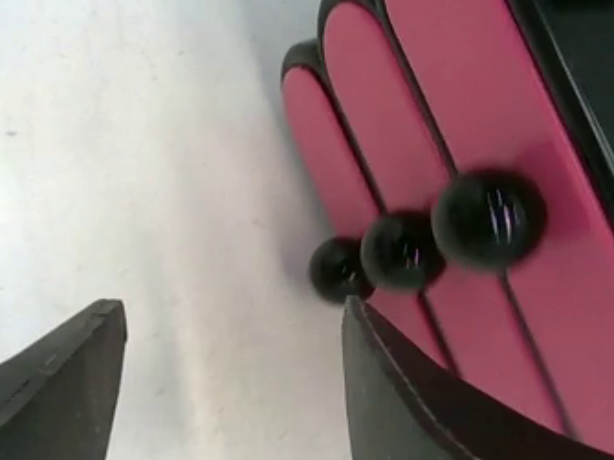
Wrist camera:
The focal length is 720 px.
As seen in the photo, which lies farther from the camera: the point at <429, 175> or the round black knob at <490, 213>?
The point at <429, 175>

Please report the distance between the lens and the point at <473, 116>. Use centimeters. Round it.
Approx. 21 cm

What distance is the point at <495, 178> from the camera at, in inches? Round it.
Approx. 8 in

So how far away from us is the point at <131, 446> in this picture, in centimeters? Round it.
Approx. 30 cm

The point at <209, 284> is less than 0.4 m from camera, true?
Yes

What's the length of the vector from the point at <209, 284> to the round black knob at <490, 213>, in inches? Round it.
Approx. 7 in

